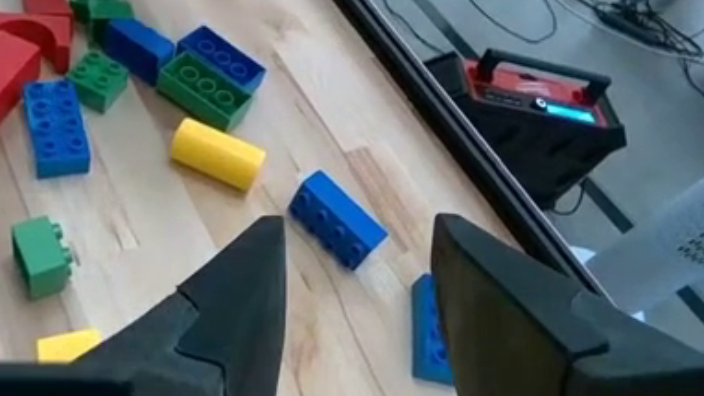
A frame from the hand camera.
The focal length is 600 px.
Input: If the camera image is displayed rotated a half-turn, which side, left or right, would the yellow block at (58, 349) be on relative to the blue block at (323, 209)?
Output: right
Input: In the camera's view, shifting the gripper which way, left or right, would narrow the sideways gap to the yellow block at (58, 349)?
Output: left
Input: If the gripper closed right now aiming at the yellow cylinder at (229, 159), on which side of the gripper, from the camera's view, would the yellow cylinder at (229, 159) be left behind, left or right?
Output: left
